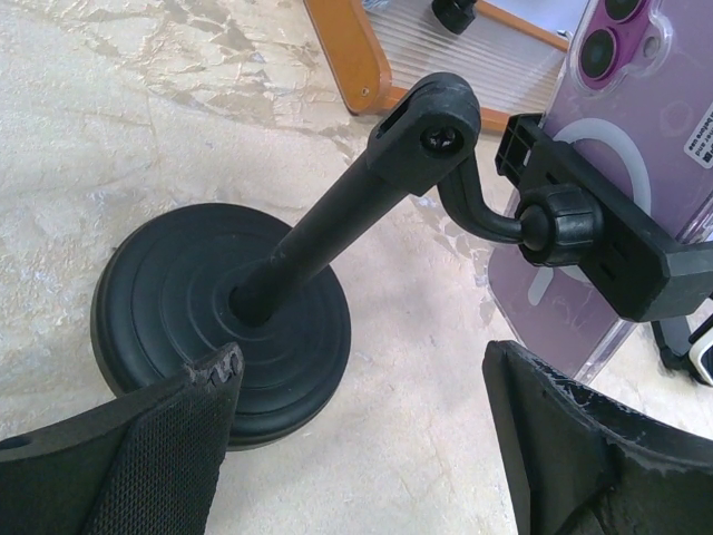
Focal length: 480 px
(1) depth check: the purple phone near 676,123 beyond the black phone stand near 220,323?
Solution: No
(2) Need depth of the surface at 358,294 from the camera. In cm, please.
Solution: About 27.1 centimeters
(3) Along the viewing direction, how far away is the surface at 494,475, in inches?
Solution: About 10.5 inches
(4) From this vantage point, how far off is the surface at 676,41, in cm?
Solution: About 11.9 centimeters
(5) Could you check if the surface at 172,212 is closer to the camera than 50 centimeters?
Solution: Yes
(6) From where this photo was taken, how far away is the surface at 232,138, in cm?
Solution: About 27.2 centimeters
